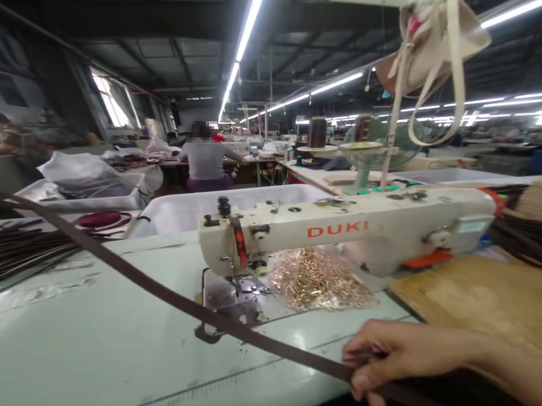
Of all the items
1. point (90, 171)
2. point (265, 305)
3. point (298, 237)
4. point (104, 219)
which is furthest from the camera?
point (90, 171)

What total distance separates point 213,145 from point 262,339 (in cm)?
164.7

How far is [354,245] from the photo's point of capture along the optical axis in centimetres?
45.2

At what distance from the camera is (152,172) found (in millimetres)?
1875

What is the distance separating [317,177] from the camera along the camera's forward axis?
4.838 feet

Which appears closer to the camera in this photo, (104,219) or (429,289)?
(429,289)

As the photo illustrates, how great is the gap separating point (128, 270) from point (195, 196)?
107.8 centimetres

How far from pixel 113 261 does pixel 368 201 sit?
382mm

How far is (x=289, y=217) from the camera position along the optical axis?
11.71 inches

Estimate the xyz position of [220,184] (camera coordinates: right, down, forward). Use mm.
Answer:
(-481, -231, 1962)

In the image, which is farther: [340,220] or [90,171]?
[90,171]

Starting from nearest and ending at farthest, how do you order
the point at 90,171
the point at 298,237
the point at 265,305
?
the point at 298,237, the point at 265,305, the point at 90,171

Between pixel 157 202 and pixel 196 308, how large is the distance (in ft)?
3.418

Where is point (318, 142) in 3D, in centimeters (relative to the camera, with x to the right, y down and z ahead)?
(14.5, -24.2, 61.4)

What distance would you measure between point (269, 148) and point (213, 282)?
3329 millimetres

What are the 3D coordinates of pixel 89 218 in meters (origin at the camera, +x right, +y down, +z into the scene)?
(-0.722, 0.082, 0.815)

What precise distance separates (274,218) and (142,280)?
0.184 metres

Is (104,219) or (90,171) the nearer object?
(104,219)

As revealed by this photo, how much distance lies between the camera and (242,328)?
218 millimetres

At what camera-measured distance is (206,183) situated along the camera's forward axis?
74.72 inches

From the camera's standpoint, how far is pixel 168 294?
0.219 m

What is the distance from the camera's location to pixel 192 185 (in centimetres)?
187.6

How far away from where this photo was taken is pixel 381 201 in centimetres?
35.1
